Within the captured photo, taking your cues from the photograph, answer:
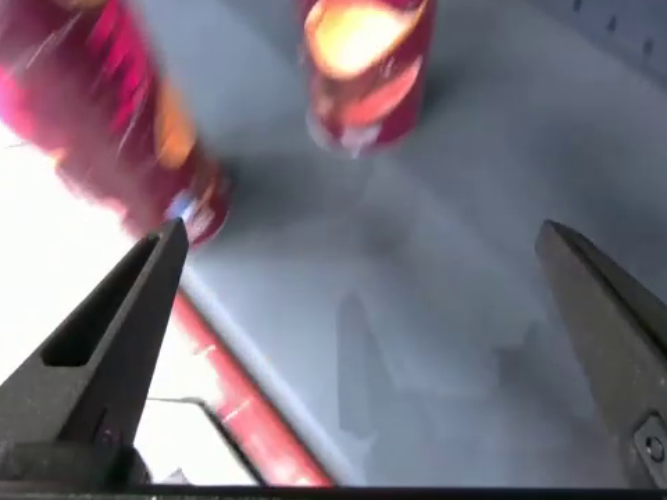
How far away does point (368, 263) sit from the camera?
0.799ft

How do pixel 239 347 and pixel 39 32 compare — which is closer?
pixel 39 32

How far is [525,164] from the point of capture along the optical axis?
0.869ft

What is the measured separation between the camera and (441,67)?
0.957 ft

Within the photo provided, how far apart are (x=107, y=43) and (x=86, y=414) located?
10.5 cm

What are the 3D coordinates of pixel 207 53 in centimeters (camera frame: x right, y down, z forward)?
(-8.5, -13.1, 30.5)

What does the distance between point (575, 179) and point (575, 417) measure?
128 millimetres

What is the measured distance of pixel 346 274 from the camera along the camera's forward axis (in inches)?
9.50

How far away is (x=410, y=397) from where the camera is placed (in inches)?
8.54

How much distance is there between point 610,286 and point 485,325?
5.46 inches

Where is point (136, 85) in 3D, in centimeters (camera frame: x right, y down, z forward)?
(-6.4, -5.3, 14.7)

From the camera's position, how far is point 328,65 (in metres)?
0.209

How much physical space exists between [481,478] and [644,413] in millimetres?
141

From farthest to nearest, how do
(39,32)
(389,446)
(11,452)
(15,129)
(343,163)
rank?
(343,163)
(389,446)
(15,129)
(39,32)
(11,452)

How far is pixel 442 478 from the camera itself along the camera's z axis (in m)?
0.204

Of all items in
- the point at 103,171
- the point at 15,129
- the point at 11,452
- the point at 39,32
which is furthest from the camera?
the point at 103,171

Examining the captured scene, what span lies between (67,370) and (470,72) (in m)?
0.283

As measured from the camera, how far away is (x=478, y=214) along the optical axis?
25.3 cm

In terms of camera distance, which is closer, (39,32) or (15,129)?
(39,32)

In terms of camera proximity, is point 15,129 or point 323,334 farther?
point 323,334

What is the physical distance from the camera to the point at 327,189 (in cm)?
26.2

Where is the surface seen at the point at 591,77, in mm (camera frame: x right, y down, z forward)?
(159, -107, 287)

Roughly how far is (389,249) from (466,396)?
82mm
